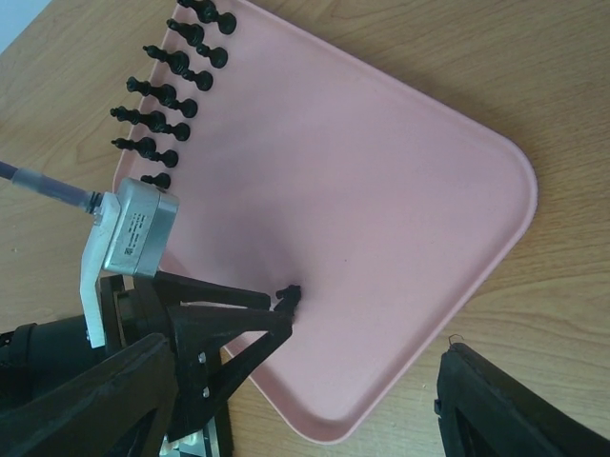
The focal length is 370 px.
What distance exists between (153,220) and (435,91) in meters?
0.165

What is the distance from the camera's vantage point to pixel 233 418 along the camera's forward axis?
0.301m

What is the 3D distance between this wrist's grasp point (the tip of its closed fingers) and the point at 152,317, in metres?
0.112

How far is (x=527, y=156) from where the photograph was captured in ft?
0.607

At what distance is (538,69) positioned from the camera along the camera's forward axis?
0.181 meters

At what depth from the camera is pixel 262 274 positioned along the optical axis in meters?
0.277

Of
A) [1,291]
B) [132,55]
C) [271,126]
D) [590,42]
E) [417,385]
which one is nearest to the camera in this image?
[590,42]

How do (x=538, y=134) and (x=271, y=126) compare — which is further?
(x=271, y=126)

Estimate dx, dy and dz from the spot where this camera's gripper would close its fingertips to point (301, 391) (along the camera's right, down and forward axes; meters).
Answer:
(-0.004, 0.081, 0.166)

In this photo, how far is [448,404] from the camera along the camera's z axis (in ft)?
0.278

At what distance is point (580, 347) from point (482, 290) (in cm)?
4.9

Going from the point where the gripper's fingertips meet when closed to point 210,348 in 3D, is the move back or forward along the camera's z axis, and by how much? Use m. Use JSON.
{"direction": "forward", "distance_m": 0.101}

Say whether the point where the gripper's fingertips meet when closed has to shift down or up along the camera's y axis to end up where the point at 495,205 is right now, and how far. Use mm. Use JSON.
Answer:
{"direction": "up", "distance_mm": 46}

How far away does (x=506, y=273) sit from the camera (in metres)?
0.192

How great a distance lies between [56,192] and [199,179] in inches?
4.73

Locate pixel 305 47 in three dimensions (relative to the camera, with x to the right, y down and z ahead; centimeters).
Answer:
(0.0, -12.2, 25.1)

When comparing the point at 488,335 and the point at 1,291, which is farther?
the point at 1,291

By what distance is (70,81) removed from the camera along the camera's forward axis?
42.9 cm

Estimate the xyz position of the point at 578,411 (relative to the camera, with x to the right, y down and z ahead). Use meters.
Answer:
(0.129, 0.087, 0.176)

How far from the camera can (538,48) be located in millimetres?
181

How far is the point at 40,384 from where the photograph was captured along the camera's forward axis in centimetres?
17.0

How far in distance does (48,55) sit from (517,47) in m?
0.520

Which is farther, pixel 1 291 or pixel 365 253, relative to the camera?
pixel 1 291

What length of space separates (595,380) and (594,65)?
0.146 m

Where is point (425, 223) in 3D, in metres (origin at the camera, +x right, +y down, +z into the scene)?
(0.068, -0.003, 0.211)

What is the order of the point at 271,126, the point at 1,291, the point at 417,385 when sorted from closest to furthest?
the point at 417,385
the point at 271,126
the point at 1,291

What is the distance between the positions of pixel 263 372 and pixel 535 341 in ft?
0.584
